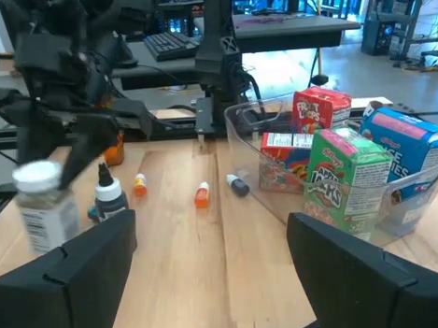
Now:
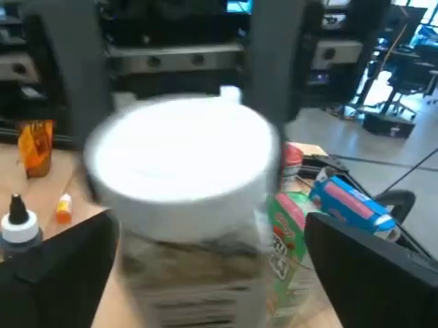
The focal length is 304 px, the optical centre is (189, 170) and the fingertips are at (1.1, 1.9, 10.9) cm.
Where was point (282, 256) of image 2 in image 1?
[336, 186]
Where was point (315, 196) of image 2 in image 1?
[364, 131]
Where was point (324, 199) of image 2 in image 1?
[374, 131]
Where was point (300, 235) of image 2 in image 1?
[347, 163]
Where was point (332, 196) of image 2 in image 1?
[380, 126]
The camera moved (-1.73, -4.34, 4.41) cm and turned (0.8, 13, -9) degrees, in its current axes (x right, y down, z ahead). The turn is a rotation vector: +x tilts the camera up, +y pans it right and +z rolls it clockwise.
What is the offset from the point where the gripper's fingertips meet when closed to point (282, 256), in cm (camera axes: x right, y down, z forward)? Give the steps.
In image 1: (336, 186)
Lens distortion: small
Without the rotation = (336, 186) rotated by (-0.8, -13, 9) degrees = (254, 205)
Parallax in y = 205 − 256 = -51 px
Pixels from centre = 205 − 170 = 35 px
Depth = (focal length × move down − pixels from centre × move ahead) / parallax = (304 × (-4.34) − 35 × 4.41) / (-51) = (-1319.36 − 154.35) / (-51) = -1473.71 / (-51) = 28.9 cm
Right of the camera = (x − centre x) × depth / focal length = (282 − 189) × 28.9 / 304 = 8.8 cm
Down from the camera = (y − centre y) × depth / focal length = (256 − 170) × 28.9 / 304 = 8.2 cm
Offset = (right, down, depth) − fingertips = (8.8, 8.2, 28.9) − (1.1, 1.9, 10.9) = (7.7, 6.3, 18.0) cm
Would the fingertips close on that exact spot? no
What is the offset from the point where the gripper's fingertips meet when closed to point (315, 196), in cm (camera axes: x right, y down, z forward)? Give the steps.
In image 1: (364, 131)
Lens distortion: small
Without the rotation = (364, 131) rotated by (-0.8, -13, 9) degrees = (285, 159)
Parallax in y = 159 − 196 = -37 px
Pixels from centre = 159 − 170 = -11 px
Depth = (focal length × move down − pixels from centre × move ahead) / parallax = (304 × (-4.34) − (-11) × 4.41) / (-37) = (-1319.36 − (-48.51)) / (-37) = -1270.85 / (-37) = 34.3 cm
Right of the camera = (x − centre x) × depth / focal length = (315 − 189) × 34.3 / 304 = 14.2 cm
Down from the camera = (y − centre y) × depth / focal length = (196 − 170) × 34.3 / 304 = 2.9 cm
Offset = (right, down, depth) − fingertips = (14.2, 2.9, 34.3) − (1.1, 1.9, 10.9) = (13.1, 1.0, 23.4) cm
Would the fingertips close on that exact spot? no
